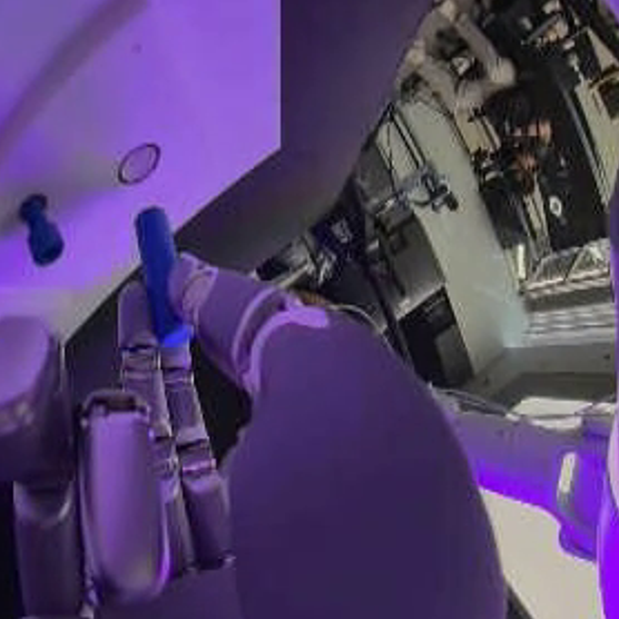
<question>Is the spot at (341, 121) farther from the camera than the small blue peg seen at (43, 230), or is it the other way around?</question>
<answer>the spot at (341, 121)</answer>
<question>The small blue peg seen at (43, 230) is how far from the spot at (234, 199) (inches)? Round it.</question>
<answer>7 in</answer>
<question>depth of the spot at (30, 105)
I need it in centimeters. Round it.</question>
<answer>6 cm</answer>
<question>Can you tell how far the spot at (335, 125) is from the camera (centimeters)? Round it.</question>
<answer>28 cm</answer>
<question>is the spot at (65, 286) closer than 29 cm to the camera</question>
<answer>yes</answer>
